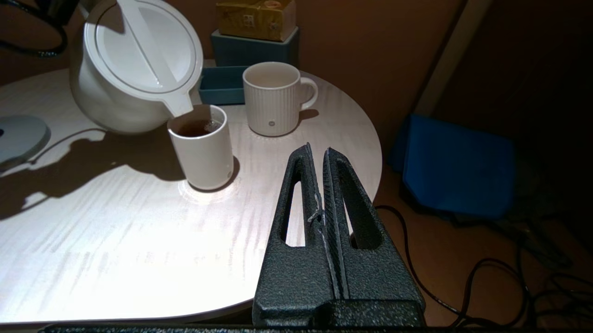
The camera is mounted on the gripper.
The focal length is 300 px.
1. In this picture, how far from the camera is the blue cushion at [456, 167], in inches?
The camera is separated from the blue cushion at [456, 167] by 27.8 in.
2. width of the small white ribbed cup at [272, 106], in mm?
The width of the small white ribbed cup at [272, 106] is 123 mm.
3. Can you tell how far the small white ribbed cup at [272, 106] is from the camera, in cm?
In camera coordinates, the small white ribbed cup at [272, 106] has a depth of 45.3 cm.
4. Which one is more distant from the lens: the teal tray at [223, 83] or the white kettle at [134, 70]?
Between the teal tray at [223, 83] and the white kettle at [134, 70], the more distant from the lens is the teal tray.
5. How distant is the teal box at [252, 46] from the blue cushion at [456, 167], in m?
Measured in 3D, the distance from the blue cushion at [456, 167] to the teal box at [252, 46] is 0.542 m.
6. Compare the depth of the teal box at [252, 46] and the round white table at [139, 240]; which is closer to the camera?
Of the two, the teal box at [252, 46] and the round white table at [139, 240], the one nearest the camera is the round white table.
